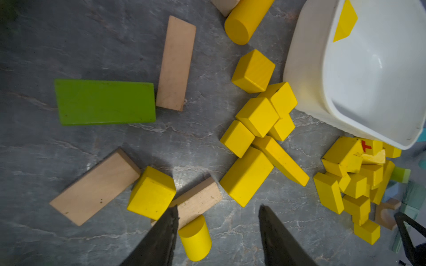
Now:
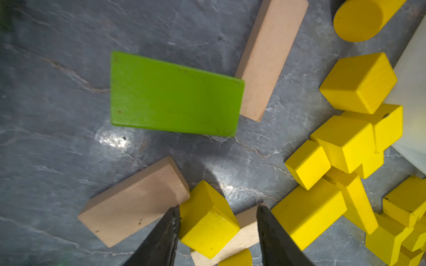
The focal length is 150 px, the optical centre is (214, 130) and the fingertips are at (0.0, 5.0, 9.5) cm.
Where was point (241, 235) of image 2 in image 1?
[192, 203]
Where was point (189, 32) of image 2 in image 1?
[117, 58]
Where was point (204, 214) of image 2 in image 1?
[141, 184]
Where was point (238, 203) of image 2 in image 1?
[189, 180]
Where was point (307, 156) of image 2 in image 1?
[231, 131]
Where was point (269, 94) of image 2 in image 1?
[184, 90]
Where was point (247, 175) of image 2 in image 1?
[190, 155]
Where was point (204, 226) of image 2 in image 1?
[144, 194]
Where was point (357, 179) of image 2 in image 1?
[272, 140]
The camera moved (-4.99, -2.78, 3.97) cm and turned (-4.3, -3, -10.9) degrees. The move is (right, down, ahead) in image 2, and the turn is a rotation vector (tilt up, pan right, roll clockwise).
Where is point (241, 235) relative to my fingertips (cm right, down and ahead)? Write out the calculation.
Match in image 1: (192, 203)
Lens distortion: small
Corrected for the turn = (192, 203) rotated by (4.3, 3, 10.9) degrees = (189, 185)
Disparity in x = 189 - 241 = -52 px
Pixels from centre = 189 - 214 = -25 px
Depth = (focal length × move right - pixels from centre × move ahead) / disparity = (150 × (-4.99) - (-25) × 3.97) / (-52) = (-748.5 - (-99.25)) / (-52) = -649.25 / (-52) = 12.5 cm
Right of the camera ≈ 2.2 cm
Down from the camera ≈ 8.2 cm
From the fingertips = (right, down, depth) - fingertips = (2.2, 8.2, 12.5) - (0.0, 5.0, 9.5) = (2.2, 3.2, 3.0) cm
Between the fingers? no
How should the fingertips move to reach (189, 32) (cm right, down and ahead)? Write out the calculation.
Match in image 1: (117, 58)
Lens distortion: small
Corrected for the turn = (117, 58) rotated by (4.3, 3, 10.9) degrees = (140, 29)
Disparity in x = 140 - 189 = -49 px
Pixels from centre = 140 - 214 = -74 px
Depth = (focal length × move right - pixels from centre × move ahead) / disparity = (150 × (-4.99) - (-74) × 3.97) / (-49) = (-748.5 - (-293.78)) / (-49) = -454.72 / (-49) = 9.3 cm
Right of the camera ≈ -1.5 cm
Down from the camera ≈ -5.7 cm
From the fingertips = (right, down, depth) - fingertips = (-1.5, -5.7, 9.3) - (0.0, 5.0, 9.5) = (-1.5, -10.7, -0.2) cm
Between the fingers? no
